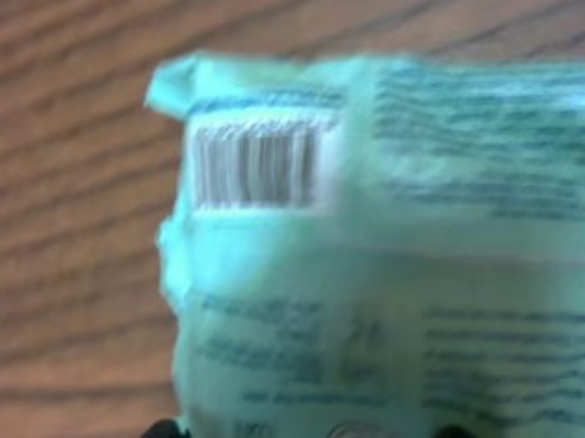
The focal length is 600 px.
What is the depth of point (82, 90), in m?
0.13
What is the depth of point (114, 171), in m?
0.13
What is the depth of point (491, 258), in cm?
10.0
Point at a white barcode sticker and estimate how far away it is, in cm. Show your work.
Pixel: (260, 156)
Edge pixels: (262, 119), (262, 208)
Size in pixels = 208 − 119 = 89 px
Physical size ≈ 1.5 cm
Depth = focal length × physical size / size in pixels = 600 × 1.5 / 89 = 10.1 cm
